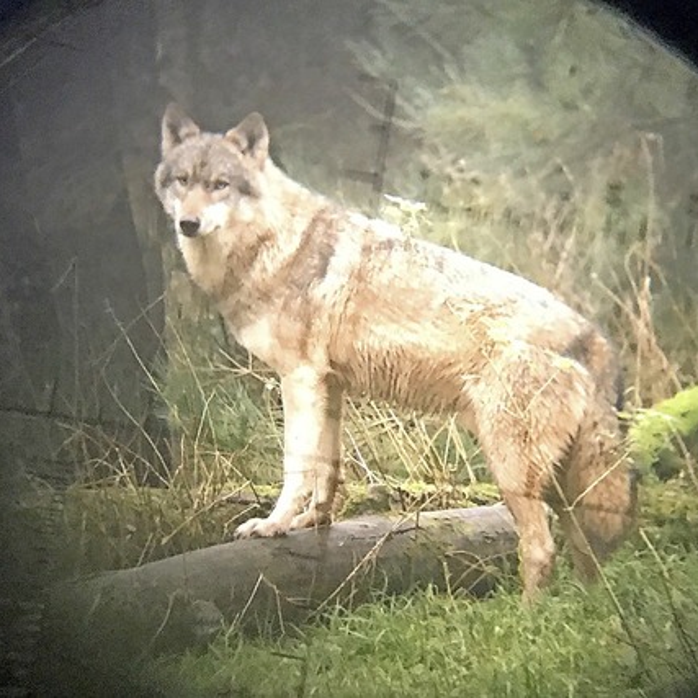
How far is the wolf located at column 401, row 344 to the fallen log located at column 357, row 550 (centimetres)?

50.1

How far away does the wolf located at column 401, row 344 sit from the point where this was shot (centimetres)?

468.5

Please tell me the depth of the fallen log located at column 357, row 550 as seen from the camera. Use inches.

185.9

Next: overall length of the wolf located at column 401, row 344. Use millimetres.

1382

